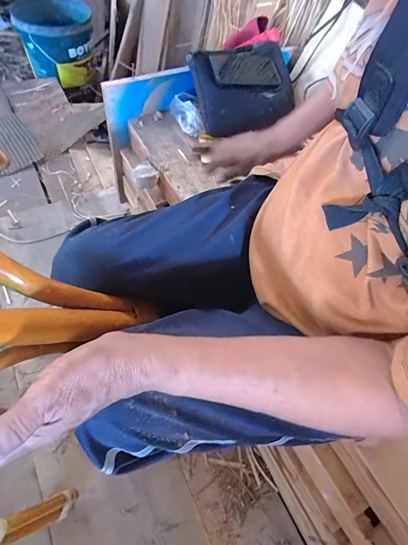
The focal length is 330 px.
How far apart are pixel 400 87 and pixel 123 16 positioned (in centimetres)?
148.5

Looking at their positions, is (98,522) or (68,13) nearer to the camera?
(98,522)

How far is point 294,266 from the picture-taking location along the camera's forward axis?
12.63 inches

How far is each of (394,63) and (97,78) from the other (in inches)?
64.85

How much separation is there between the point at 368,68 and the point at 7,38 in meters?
2.25

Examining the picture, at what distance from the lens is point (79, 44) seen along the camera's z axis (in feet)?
4.56

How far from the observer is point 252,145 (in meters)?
0.53

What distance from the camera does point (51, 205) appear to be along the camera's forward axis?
99.2 centimetres

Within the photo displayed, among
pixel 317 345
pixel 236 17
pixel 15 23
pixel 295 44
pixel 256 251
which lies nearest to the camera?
pixel 317 345

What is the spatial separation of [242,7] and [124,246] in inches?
43.67

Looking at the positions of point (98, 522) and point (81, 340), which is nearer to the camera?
point (81, 340)

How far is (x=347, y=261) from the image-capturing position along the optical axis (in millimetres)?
294

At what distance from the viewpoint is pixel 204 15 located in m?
1.18

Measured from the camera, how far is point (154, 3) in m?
1.23

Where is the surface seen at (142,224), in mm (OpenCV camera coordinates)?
(-70, -55, 383)

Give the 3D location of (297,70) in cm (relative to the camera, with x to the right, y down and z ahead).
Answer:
(23.6, -51.2, 84.8)

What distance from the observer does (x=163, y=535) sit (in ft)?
1.96

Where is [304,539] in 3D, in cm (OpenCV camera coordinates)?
(18.0, 47.7, 59.9)

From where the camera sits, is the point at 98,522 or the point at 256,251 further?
the point at 98,522

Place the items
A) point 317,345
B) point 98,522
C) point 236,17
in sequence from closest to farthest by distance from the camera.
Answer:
point 317,345, point 98,522, point 236,17

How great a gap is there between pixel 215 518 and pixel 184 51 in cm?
146.1

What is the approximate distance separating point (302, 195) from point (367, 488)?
1.349ft

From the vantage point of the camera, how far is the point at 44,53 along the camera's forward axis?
130.1 cm
